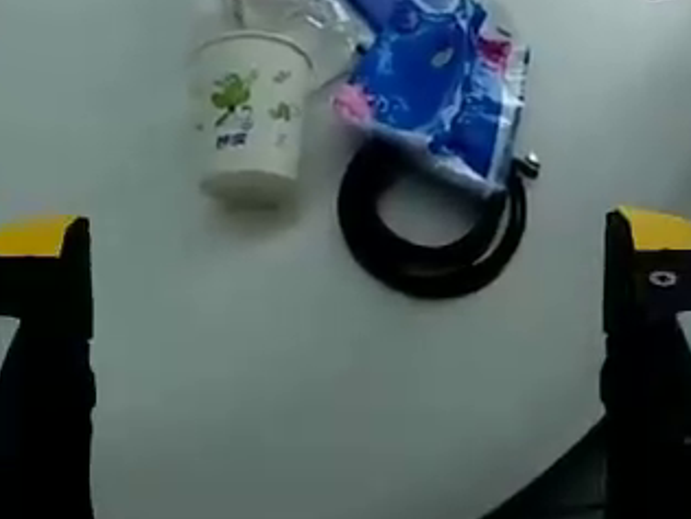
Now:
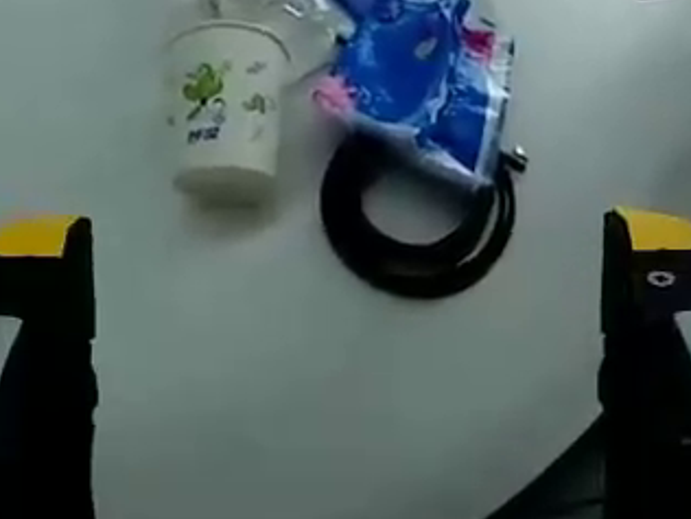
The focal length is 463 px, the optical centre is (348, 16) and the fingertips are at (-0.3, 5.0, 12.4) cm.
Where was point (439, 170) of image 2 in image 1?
[451, 176]
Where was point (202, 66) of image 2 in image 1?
[229, 76]
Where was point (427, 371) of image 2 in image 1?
[437, 369]
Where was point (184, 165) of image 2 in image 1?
[212, 169]
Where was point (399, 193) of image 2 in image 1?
[414, 197]
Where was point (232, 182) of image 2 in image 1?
[256, 186]
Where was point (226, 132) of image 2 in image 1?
[253, 138]
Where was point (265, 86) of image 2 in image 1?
[290, 94]
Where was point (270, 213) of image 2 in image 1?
[291, 215]
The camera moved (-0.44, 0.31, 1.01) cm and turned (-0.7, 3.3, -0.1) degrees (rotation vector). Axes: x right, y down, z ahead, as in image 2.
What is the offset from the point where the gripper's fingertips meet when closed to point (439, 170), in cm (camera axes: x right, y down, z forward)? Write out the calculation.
Same point in image 1: (451, 176)
Lens distortion: too large to triangulate
Estimated depth ≈ 22.1 cm
Right of the camera ≈ 4.6 cm
Down from the camera ≈ 7.8 cm
From the fingertips = (right, down, depth) − fingertips = (4.6, 7.8, 22.1) − (-0.3, 5.0, 12.4) = (4.9, 2.8, 9.7) cm
Would closing now pinch that exact spot? no
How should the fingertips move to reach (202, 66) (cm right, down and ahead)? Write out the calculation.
Same point in image 1: (229, 76)
Lens distortion: small
Without the rotation = (229, 76) rotated by (0.7, -3.3, 0.1) degrees = (200, 71)
Parallax in y = 71 − 66 = 5 px, too small to triangulate
Estimated depth ≈ 22.5 cm
Right of the camera ≈ -7.4 cm
Down from the camera ≈ 2.6 cm
From the fingertips = (right, down, depth) − fingertips = (-7.4, 2.6, 22.5) − (-0.3, 5.0, 12.4) = (-7.1, -2.4, 10.1) cm
Would closing now pinch that exact spot? no
